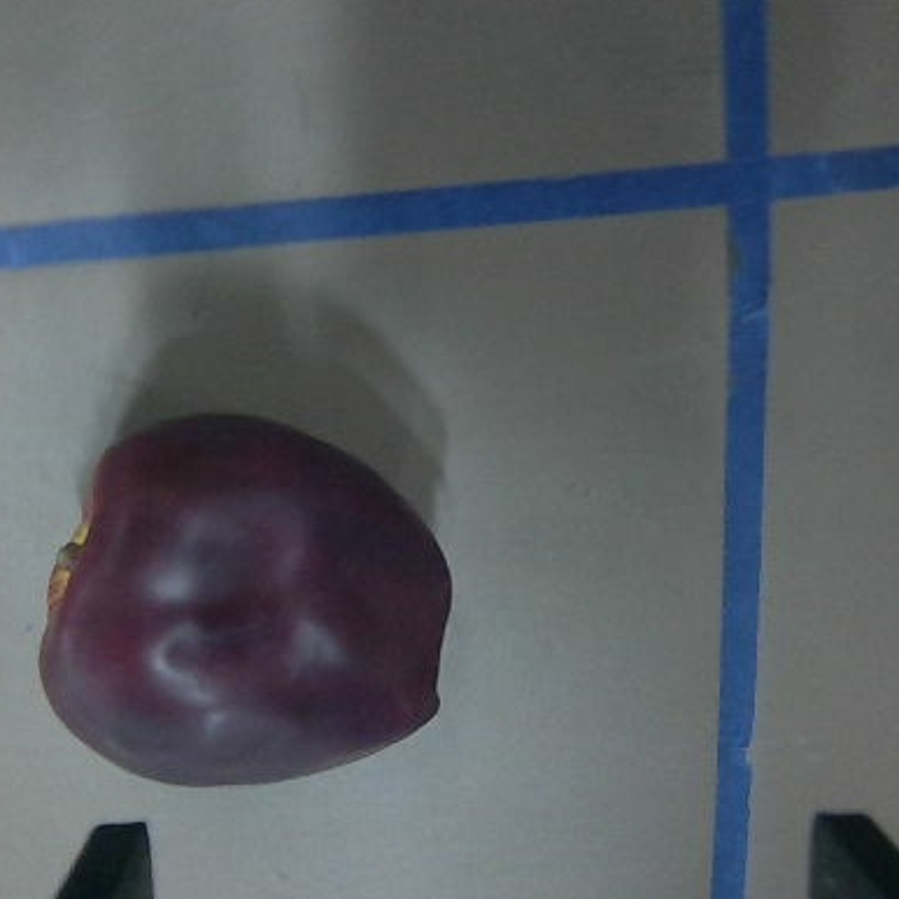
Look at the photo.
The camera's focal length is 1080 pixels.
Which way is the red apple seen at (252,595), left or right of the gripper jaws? Left, as far as I can tell.
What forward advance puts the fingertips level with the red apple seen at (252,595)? 54 mm or so.
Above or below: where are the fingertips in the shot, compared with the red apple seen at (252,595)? The fingertips appear below the red apple seen at (252,595) in the shot.
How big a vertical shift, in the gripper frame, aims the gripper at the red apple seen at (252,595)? Approximately 24 mm up.
